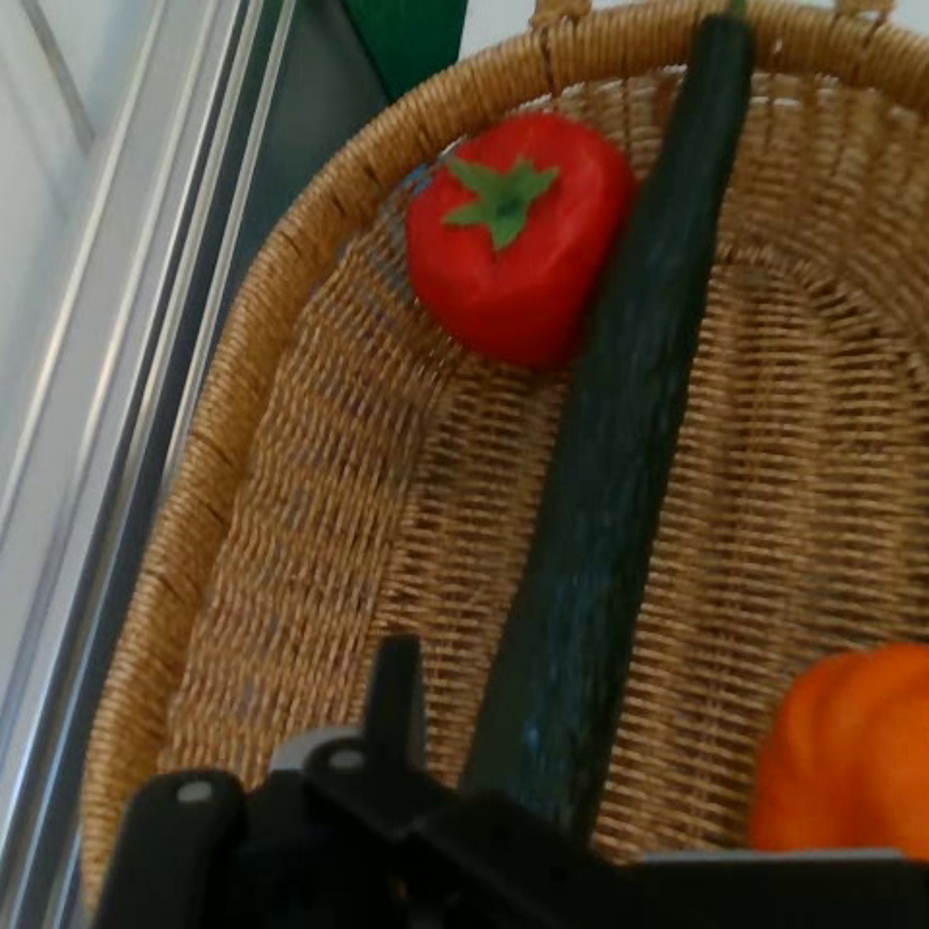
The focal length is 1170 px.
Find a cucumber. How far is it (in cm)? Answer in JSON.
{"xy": [546, 724], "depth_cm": 30.6}
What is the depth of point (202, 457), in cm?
35.0
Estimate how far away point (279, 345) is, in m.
0.374
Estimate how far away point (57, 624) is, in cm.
42.8
